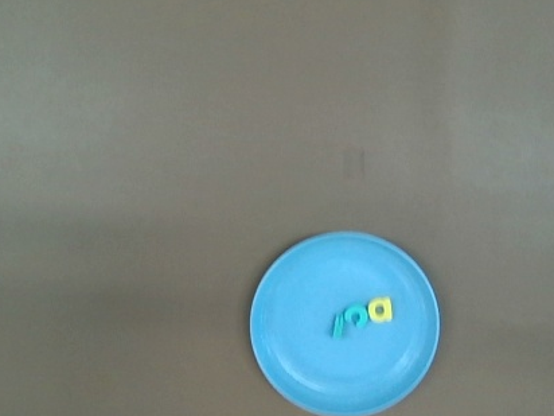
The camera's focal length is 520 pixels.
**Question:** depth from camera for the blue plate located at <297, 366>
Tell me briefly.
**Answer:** The z-distance from the camera to the blue plate located at <297, 366> is 0.560 m.

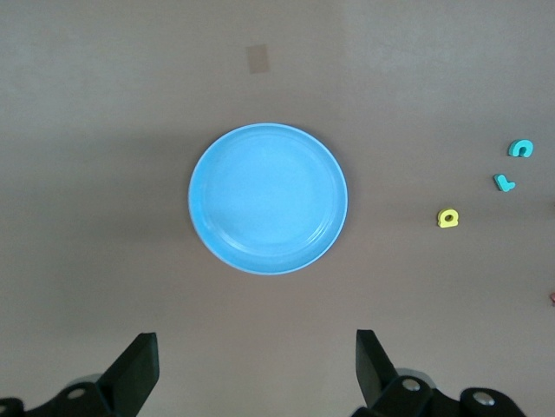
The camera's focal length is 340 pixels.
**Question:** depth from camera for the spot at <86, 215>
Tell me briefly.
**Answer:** The z-distance from the camera to the spot at <86, 215> is 0.447 m.

